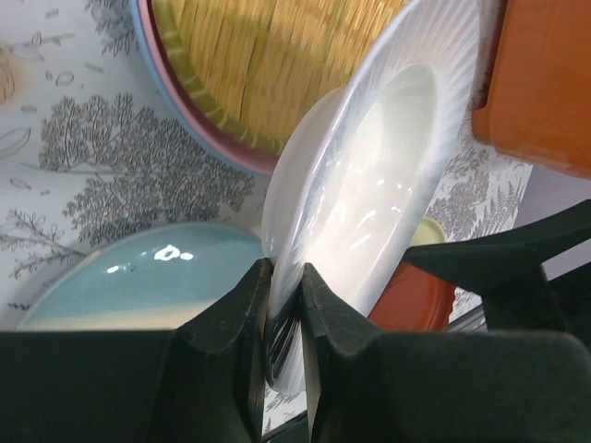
- camera to point (333, 275) distance pls
In meters, please. Return JSON.
- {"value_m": 0.200}
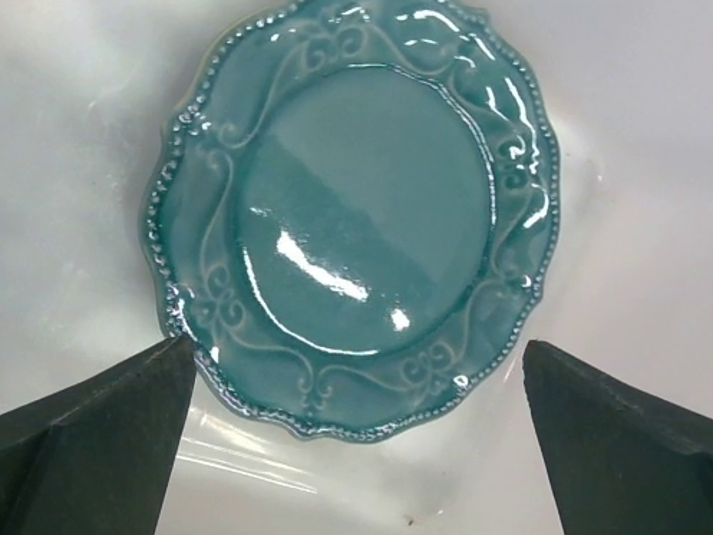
- camera to point (301, 263) distance pls
In meters, please. Return JSON.
- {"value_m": 0.251}
